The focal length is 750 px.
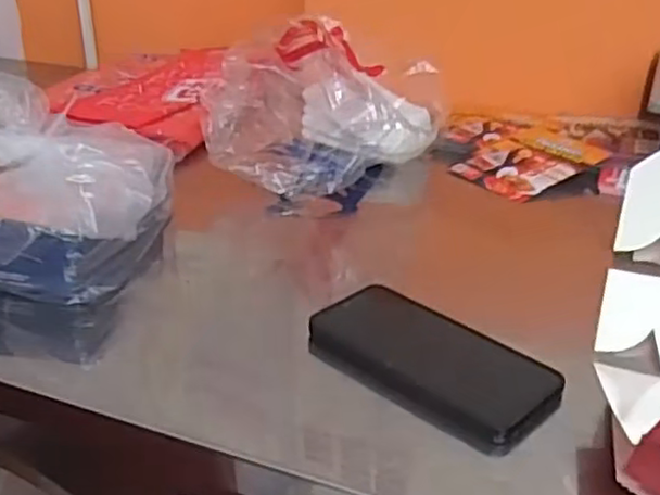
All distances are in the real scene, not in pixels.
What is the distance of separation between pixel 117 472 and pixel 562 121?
845 millimetres

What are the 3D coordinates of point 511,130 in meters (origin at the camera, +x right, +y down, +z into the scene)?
(0.214, -0.138, 0.891)

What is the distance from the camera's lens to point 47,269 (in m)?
0.549

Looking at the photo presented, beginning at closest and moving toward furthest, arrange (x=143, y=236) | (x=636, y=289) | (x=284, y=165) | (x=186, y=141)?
(x=636, y=289)
(x=143, y=236)
(x=284, y=165)
(x=186, y=141)

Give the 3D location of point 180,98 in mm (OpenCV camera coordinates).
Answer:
(-186, -186, 926)

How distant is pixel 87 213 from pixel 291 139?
317 millimetres

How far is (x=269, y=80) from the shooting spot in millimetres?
859

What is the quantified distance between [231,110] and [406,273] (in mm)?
239

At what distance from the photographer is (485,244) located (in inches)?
28.43

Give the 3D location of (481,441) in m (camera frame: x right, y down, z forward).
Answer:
(0.089, 0.114, 0.445)

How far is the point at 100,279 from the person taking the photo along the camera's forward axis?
55.6 centimetres

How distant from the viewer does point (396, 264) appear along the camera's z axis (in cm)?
72.7

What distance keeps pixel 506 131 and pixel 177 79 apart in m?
0.428

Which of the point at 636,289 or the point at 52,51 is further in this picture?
the point at 52,51

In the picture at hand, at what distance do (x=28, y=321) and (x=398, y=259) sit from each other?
1.127 feet

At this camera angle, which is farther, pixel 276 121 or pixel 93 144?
pixel 276 121

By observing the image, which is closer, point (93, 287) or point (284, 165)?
point (93, 287)

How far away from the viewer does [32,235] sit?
0.525 m

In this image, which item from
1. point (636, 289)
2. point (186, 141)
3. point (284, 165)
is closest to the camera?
point (636, 289)

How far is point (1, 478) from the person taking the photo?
46.91 inches

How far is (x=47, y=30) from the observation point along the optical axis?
1473 millimetres

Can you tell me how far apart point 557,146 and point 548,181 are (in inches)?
3.13

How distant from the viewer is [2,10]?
126.3 centimetres
